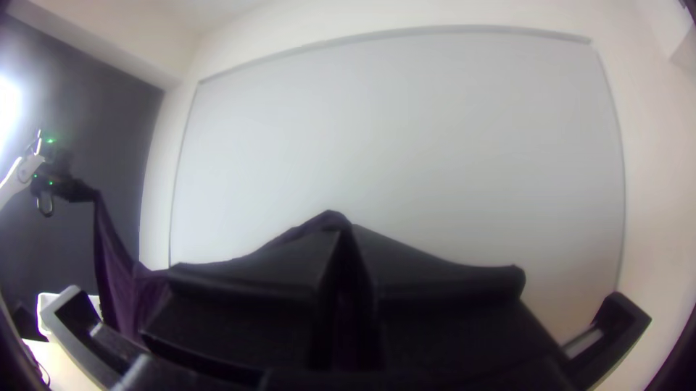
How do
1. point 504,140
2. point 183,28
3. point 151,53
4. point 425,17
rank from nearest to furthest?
point 504,140 → point 425,17 → point 151,53 → point 183,28

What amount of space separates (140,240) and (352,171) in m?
1.691

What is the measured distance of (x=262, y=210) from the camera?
83.0 centimetres

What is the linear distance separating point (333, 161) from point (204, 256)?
0.743 meters

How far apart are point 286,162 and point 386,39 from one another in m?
0.552

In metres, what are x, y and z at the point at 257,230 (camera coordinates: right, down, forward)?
(-0.325, 0.230, 0.822)

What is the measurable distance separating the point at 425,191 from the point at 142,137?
182.3 centimetres

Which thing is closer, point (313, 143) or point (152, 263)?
point (313, 143)

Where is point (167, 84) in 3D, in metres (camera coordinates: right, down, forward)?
(-1.282, -0.579, 1.354)

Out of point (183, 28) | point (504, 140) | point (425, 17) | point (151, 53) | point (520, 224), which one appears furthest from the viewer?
point (183, 28)

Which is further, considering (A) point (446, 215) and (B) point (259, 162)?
(B) point (259, 162)

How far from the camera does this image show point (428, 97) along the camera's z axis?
67.9 cm

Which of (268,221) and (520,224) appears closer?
(520,224)

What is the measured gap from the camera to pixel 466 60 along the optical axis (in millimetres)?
654

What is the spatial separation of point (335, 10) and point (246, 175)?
78.8 cm

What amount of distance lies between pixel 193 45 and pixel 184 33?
0.119 m

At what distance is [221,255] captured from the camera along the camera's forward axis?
87.3cm

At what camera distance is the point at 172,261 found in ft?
3.365

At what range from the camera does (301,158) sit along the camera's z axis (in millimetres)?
810

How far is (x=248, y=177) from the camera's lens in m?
0.892

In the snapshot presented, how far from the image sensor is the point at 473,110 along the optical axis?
61.7cm

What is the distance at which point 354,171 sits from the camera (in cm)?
72.2

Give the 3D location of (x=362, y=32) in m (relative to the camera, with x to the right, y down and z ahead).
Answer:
(0.053, -0.497, 0.836)
